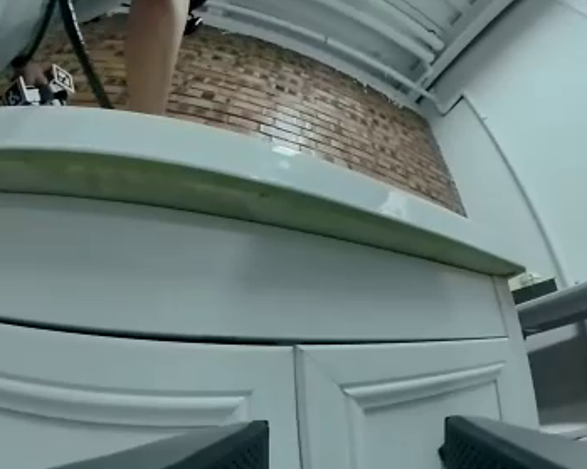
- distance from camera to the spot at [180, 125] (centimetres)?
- Its depth is about 17.8 cm.
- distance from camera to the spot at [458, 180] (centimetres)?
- Its depth is about 143.2 cm.
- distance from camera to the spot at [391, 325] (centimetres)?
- Its depth is about 19.3 cm.
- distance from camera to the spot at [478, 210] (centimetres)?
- Its depth is about 125.2 cm.
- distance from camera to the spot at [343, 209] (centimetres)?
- Its depth is about 19.3 cm.
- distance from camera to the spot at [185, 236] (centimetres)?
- Its depth is about 18.0 cm.
